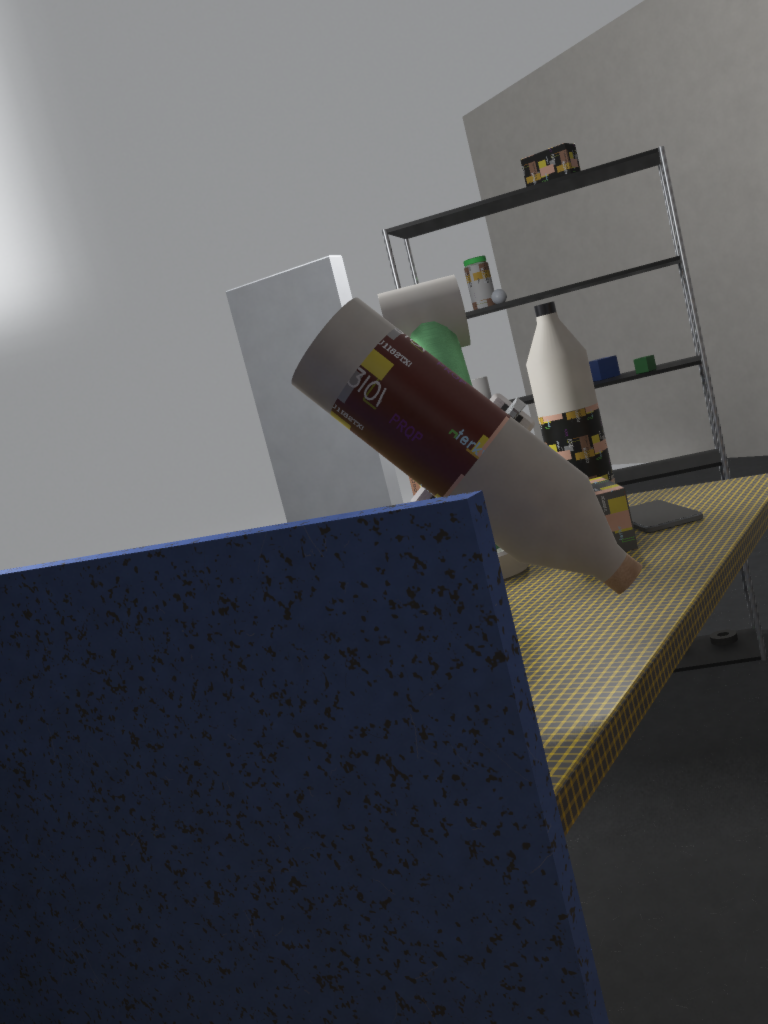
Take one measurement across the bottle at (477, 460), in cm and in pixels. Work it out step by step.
Physical size: about 31.2 cm
Opposite edges: (317, 335), (632, 581)
Size in pixels = sqrt((632 - 317)^2 + (581 - 335)^2) = 400 px
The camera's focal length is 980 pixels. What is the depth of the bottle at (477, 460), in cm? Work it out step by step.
Distance from the camera = focal length * physical size / size in pixels = 980 * 31.2 / 400 = 76.4 cm
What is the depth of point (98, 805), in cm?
75.1
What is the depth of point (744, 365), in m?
5.276
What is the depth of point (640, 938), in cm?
150.3
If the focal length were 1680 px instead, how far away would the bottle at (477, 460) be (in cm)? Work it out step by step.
Distance from the camera = focal length * physical size / size in pixels = 1680 * 31.2 / 400 = 131.0 cm
